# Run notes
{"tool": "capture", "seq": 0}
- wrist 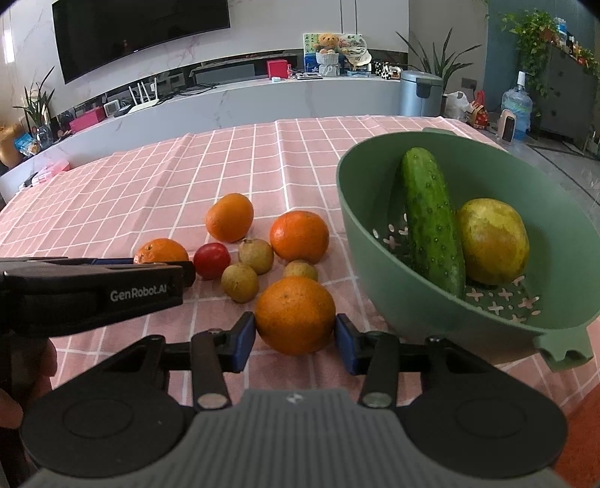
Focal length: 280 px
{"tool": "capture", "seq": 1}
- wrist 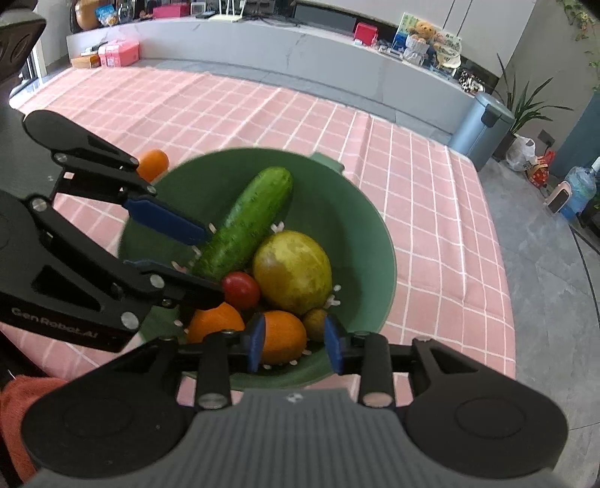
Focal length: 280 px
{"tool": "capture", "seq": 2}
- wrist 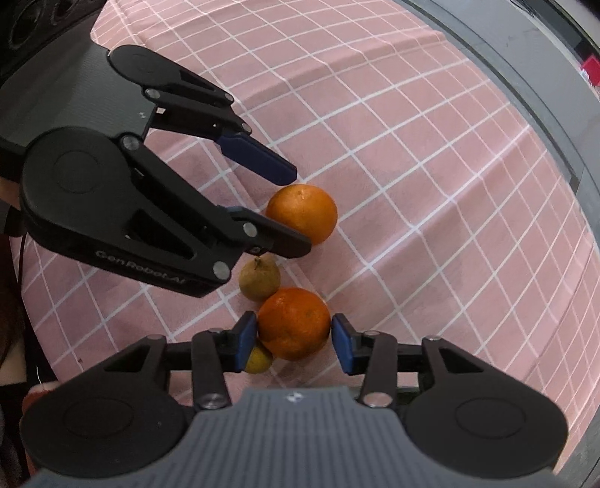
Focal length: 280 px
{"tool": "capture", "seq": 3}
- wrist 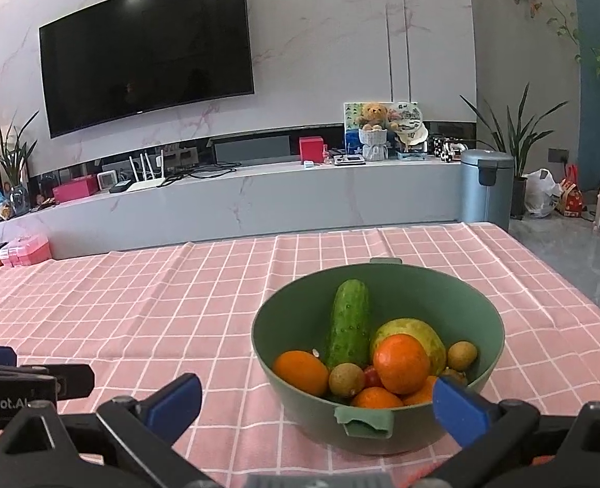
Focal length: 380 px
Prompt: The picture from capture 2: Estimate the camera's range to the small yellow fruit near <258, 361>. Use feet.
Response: Depth: 0.5ft.

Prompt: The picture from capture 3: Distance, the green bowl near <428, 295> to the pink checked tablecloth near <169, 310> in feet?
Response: ~1.1ft

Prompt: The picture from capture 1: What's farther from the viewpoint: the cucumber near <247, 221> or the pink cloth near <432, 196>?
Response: The pink cloth is farther.

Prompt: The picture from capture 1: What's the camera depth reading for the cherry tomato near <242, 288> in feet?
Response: 0.6ft.

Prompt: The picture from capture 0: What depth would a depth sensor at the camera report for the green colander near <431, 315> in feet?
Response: About 0.3ft from the camera.

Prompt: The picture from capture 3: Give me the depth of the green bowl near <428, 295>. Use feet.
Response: Somewhere near 1.2ft.

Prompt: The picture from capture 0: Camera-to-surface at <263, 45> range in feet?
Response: I'd estimate 4.7ft.

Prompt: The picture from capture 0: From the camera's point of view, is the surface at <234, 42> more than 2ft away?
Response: Yes.

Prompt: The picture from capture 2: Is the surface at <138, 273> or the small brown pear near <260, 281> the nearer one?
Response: The surface at <138, 273> is nearer the lens.

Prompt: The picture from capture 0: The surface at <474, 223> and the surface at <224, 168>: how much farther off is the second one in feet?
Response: The surface at <224, 168> is 0.6ft farther back.

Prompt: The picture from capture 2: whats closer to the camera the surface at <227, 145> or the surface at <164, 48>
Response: Looks like the surface at <227, 145>.

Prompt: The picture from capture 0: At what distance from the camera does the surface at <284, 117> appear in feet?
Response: Roughly 5.1ft from the viewpoint.

